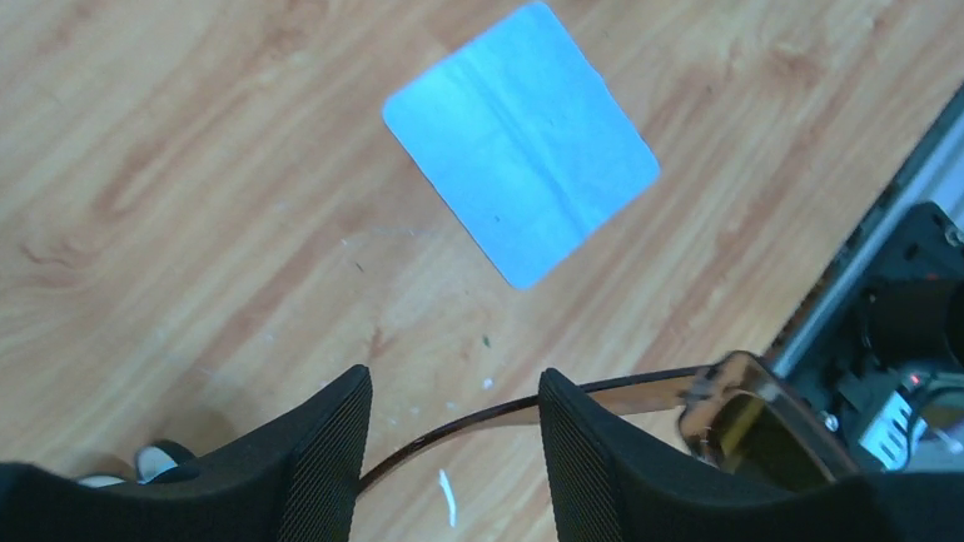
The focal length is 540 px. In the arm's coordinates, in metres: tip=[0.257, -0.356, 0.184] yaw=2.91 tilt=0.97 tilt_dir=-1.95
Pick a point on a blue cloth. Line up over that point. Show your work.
Blue cloth: pixel (512, 128)
Where the gripper would land: (390, 360)
Gap right in the picture ≈ 0.070 m
Gap up in the picture ≈ 0.146 m
Picture right, in the arm's axes = (cos(yaw), sin(yaw)) = (cos(2.91), sin(2.91)) = (-0.973, 0.230)
Picture up, in the arm's axes = (-sin(yaw), cos(yaw)) = (-0.230, -0.973)
Move = gap right · picture right + gap up · picture up = 0.070 · (-0.973, 0.230) + 0.146 · (-0.230, -0.973) = (-0.102, -0.126) m
Target = tip + move = (0.257, -0.356) + (-0.102, -0.126) = (0.155, -0.482) m
Length of the move = √((-0.102)² + (-0.126)²) = 0.162 m
Already lined up (within 0.02 m)? 0.162 ≥ 0.02, so no
